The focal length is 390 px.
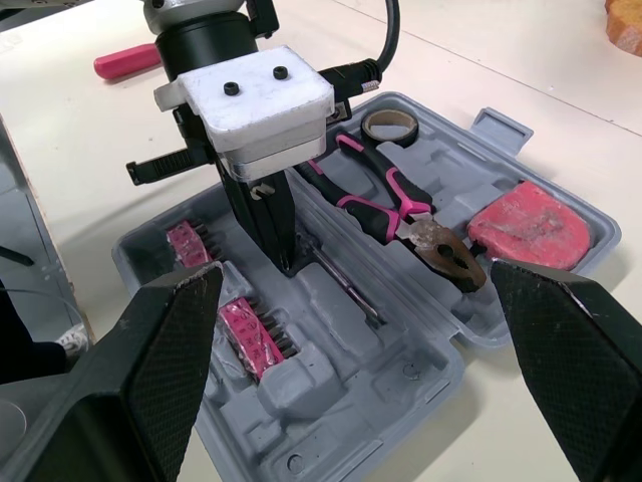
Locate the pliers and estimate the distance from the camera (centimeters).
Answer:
(377,220), 24.4 centimeters

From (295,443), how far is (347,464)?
2.7 cm

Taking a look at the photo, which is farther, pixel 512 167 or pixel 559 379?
pixel 512 167

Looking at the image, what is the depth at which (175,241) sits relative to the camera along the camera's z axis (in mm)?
257

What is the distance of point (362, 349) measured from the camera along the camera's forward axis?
7.98 inches

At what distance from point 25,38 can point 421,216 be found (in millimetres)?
583

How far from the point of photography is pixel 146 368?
0.199 feet

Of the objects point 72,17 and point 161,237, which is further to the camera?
point 72,17

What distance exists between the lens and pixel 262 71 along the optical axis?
5.84 inches

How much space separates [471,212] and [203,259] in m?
0.169

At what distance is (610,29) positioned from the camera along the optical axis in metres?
0.365

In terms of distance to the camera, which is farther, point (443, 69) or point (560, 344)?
point (443, 69)

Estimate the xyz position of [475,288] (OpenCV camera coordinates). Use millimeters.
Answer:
(86, 22, 213)

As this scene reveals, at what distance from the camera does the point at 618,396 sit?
6.0cm

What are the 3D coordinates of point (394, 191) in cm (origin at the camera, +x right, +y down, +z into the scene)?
(5.0, -3.7, 25.6)

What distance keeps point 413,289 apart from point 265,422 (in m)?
0.101

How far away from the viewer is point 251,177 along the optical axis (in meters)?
0.151

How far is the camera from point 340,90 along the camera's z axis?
160 mm
